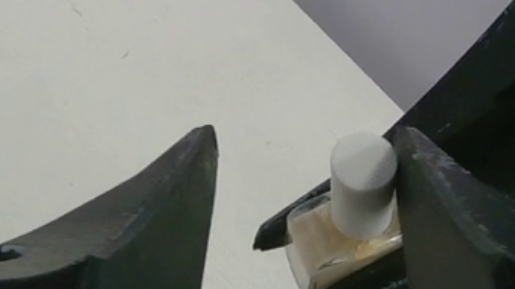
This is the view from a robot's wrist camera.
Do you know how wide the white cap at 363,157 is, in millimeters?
15 mm.
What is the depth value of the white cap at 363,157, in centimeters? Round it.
14 cm.
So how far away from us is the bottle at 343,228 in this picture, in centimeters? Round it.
16 cm.
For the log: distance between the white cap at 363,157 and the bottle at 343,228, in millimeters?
27 mm.
